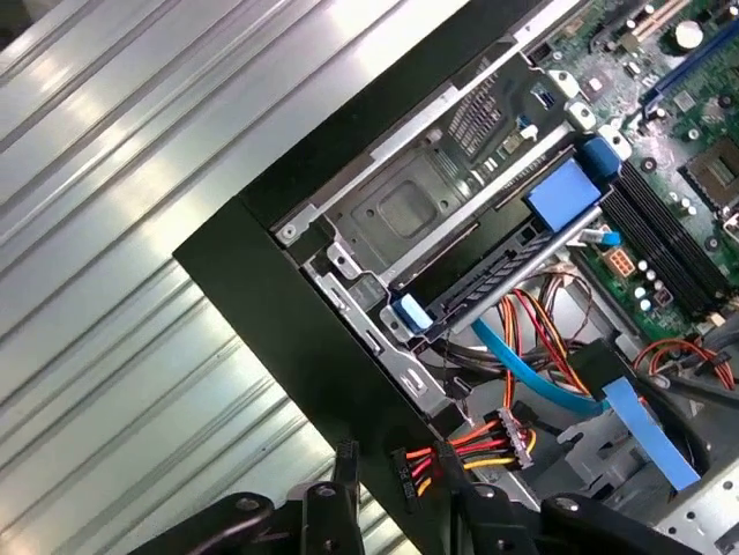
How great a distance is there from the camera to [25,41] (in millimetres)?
355

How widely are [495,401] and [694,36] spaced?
30.7 cm

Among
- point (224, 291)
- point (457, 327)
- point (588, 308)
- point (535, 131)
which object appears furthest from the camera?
point (588, 308)

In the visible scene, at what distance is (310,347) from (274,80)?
0.854 feet

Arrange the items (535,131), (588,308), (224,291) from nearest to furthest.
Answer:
1. (224,291)
2. (535,131)
3. (588,308)

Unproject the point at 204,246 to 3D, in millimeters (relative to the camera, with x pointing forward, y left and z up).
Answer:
(183, 66, 15)

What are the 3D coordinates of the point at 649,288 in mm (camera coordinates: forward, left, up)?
(336, -208, -4)

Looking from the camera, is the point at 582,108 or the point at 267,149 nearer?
the point at 582,108

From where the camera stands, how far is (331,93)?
1.174ft

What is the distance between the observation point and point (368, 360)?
18.3 cm

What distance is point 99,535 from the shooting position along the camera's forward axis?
35.8cm

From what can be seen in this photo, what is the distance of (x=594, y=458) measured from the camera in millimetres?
295

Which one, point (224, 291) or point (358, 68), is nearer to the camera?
point (224, 291)

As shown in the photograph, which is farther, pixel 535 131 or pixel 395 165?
pixel 395 165

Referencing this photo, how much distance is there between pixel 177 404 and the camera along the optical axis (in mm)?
359

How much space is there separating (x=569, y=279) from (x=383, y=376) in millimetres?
213

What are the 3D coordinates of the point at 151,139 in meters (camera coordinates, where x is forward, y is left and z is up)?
(0.358, 0.172, 0.114)

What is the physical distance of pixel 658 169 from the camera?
13.30 inches

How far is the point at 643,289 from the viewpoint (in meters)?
0.333

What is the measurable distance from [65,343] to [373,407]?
302 mm

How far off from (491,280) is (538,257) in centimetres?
2.4

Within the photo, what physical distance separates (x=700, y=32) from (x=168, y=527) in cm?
55.1

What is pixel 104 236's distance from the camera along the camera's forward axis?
0.360m
